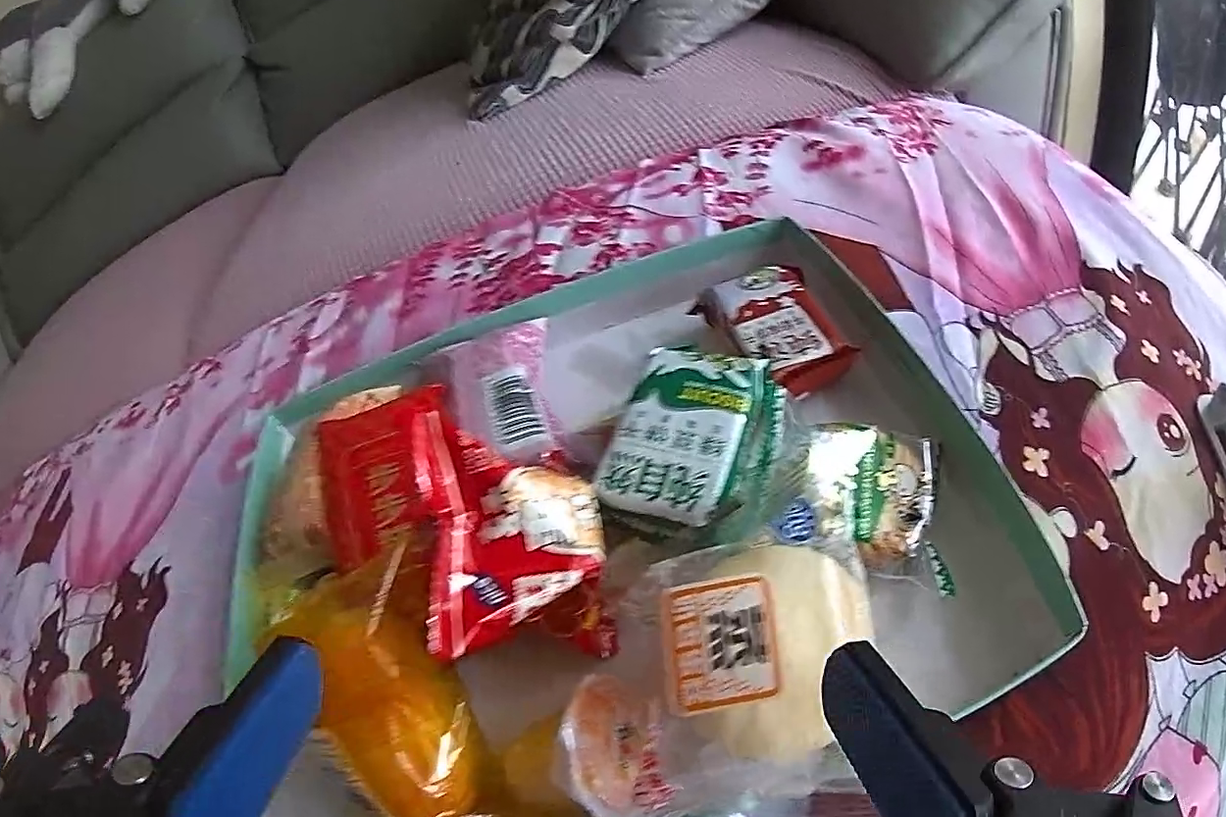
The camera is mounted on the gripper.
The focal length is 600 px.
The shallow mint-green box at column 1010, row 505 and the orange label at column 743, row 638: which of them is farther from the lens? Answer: the shallow mint-green box
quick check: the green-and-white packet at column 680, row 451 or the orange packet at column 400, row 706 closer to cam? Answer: the orange packet
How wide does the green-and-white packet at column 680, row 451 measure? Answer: 5.2 cm
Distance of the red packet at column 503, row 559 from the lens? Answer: 15.8 cm
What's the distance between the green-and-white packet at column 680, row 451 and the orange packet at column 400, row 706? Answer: 11.2 cm
